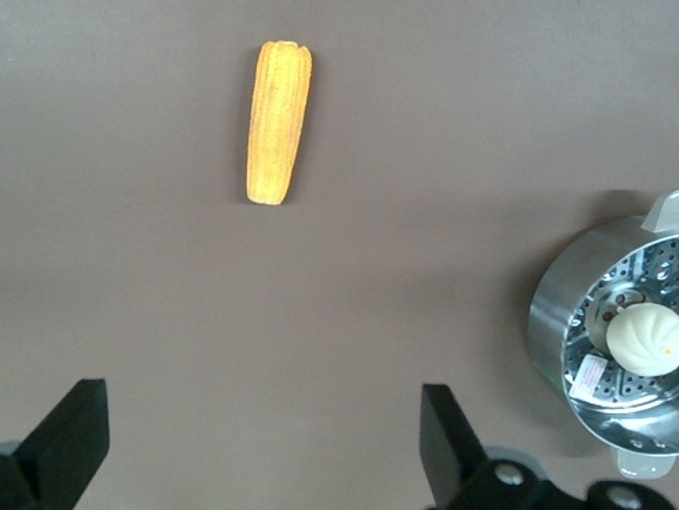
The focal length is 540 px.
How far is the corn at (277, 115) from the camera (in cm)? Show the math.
Physical size ≈ 15.2 cm
Edges: (264, 204), (288, 42)
Apparent size = √((288 − 264)² + (204 − 42)²) = 164 px
Distance = focal length × physical size / apparent size = 540 × 15.2 / 164 = 50.0 cm
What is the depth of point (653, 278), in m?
0.58
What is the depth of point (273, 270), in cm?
57.1
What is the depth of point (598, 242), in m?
0.54
